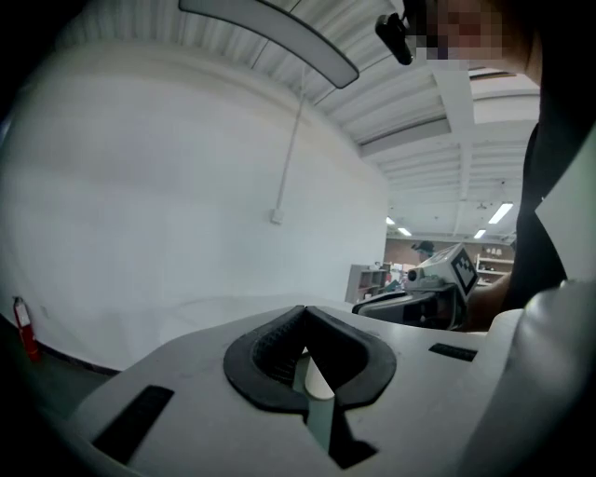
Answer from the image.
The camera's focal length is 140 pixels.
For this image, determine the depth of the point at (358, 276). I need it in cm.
140.9 cm

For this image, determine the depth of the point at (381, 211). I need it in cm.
185.6 cm

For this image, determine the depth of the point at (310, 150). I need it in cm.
112.2 cm

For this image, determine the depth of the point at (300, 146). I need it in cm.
106.2 cm

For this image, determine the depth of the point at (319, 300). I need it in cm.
100.8 cm

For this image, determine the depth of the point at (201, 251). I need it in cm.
72.3 cm

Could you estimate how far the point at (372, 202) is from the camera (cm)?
170.0 cm

